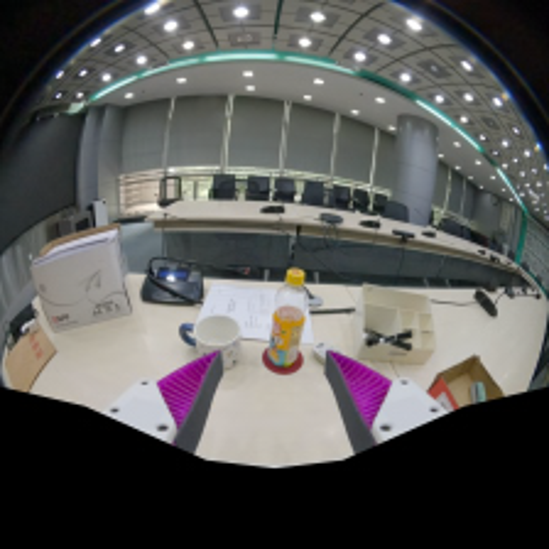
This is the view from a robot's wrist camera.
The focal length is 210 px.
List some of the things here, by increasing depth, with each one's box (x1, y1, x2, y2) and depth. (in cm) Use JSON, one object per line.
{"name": "plastic drink bottle", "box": [267, 267, 309, 368], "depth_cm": 34.8}
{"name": "red coaster", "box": [262, 348, 304, 375], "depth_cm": 43.3}
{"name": "white mug", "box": [179, 316, 240, 368], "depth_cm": 43.9}
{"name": "beige organizer box", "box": [355, 284, 436, 365], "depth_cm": 48.5}
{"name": "white paper sheet", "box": [199, 284, 314, 343], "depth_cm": 57.3}
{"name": "black office chair", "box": [382, 201, 409, 223], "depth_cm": 292.4}
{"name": "black office chair", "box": [211, 174, 235, 199], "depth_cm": 393.2}
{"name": "black office chair", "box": [157, 176, 181, 208], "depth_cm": 416.6}
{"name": "black office chair", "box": [301, 181, 324, 206], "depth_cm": 451.9}
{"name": "black office chair", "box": [272, 176, 297, 203], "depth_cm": 477.3}
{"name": "black office chair", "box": [333, 186, 350, 211], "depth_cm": 499.1}
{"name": "black office chair", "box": [353, 189, 370, 213], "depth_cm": 529.0}
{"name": "black office chair", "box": [373, 194, 387, 216], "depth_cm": 543.5}

